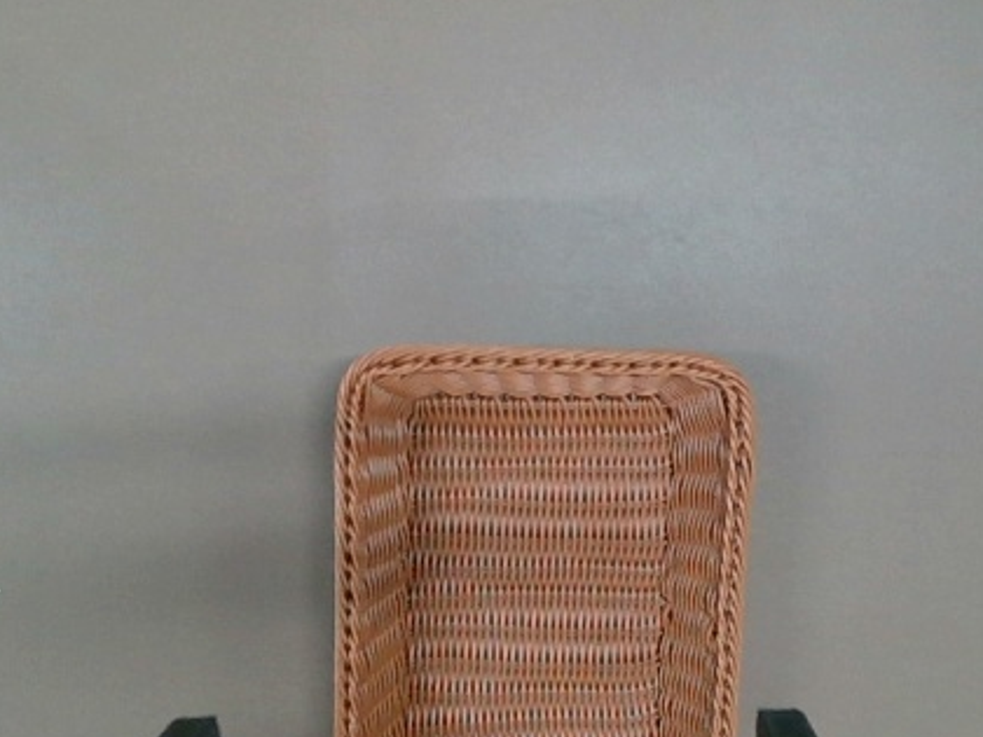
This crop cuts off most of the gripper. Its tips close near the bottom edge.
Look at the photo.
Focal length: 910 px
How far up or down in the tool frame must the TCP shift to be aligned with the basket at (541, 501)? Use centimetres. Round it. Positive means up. -6
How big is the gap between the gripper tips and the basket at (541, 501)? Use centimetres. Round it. 43
